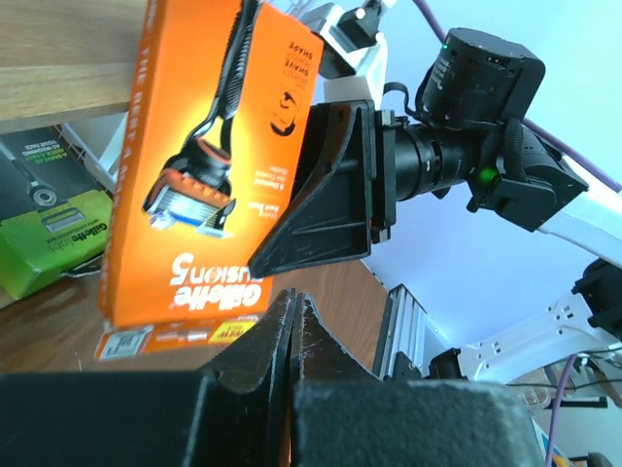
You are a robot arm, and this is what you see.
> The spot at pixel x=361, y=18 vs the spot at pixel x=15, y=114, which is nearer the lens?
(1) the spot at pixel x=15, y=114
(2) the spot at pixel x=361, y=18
1
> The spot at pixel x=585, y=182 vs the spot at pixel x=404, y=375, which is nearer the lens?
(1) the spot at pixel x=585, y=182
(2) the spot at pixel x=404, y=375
1
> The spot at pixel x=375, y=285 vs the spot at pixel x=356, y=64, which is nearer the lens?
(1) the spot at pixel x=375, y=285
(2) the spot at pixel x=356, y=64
2
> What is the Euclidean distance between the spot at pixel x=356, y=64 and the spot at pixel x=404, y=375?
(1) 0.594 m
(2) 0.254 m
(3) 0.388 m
1
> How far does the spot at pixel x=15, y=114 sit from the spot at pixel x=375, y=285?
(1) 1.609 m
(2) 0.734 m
2
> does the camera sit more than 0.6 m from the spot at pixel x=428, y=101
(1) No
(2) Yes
1
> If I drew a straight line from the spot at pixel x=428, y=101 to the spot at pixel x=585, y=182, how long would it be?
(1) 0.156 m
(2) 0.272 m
1
